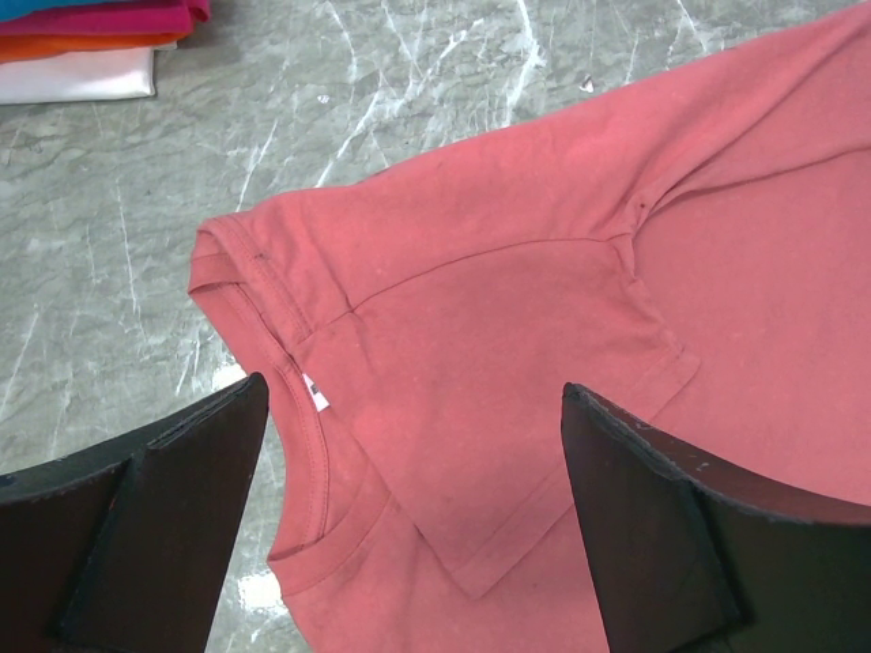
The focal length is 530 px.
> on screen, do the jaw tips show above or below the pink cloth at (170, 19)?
below
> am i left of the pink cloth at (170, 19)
no
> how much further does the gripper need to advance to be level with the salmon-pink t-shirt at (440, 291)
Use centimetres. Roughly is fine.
15 centimetres
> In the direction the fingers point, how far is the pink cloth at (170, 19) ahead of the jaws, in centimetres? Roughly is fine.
26 centimetres
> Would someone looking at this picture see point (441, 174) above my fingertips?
yes
